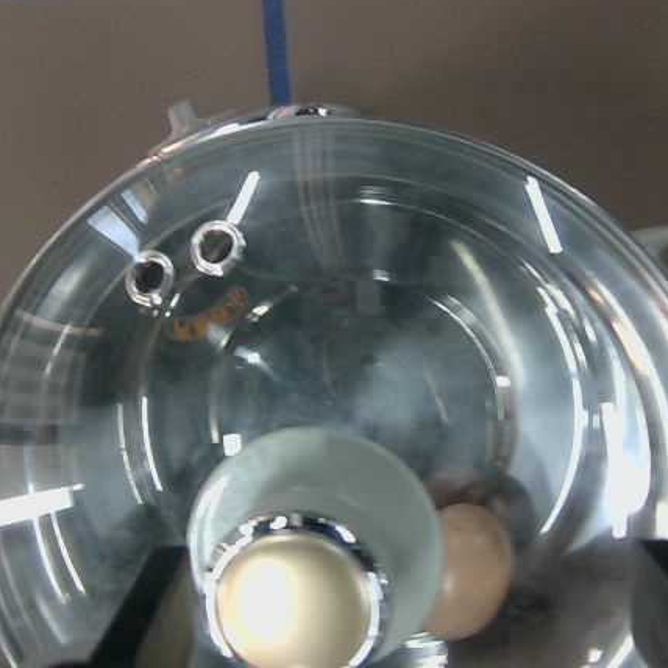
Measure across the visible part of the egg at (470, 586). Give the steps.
Real size ≈ 4.7 cm
Edge pixels: (464, 636), (481, 508)
Size in the image = √((481 − 464)² + (636 − 508)²) = 129 px
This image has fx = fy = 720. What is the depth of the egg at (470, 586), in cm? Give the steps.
Depth = focal length × real size ÷ size in the image = 720 × 4.7 ÷ 129 = 26.2 cm
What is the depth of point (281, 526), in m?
0.160
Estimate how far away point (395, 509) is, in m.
0.175
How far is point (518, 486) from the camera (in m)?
0.275
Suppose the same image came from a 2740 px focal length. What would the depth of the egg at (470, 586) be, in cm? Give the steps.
Depth = focal length × real size ÷ size in the image = 2740 × 4.7 ÷ 129 = 99.8 cm
